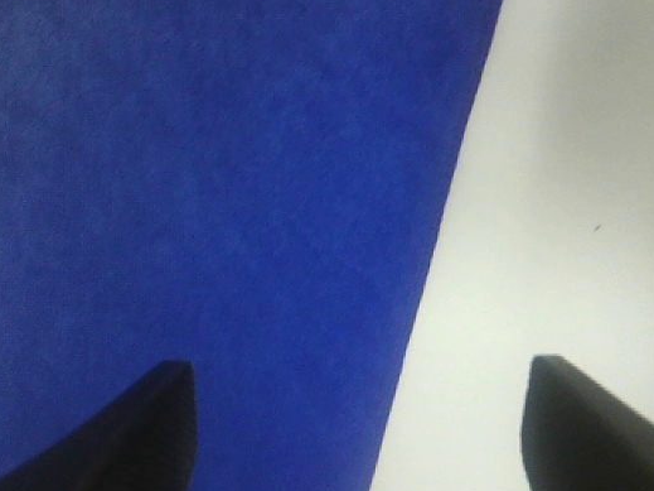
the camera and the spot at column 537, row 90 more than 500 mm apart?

No.

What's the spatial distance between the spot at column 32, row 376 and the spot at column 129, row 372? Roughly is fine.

48 mm.

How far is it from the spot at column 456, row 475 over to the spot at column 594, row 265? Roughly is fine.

122 mm.

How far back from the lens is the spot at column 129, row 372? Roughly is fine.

308 mm.

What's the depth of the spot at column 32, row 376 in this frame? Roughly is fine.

313 mm.

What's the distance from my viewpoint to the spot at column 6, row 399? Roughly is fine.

318 mm.

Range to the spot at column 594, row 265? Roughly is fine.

278 mm.

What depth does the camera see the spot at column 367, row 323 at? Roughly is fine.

292 mm.

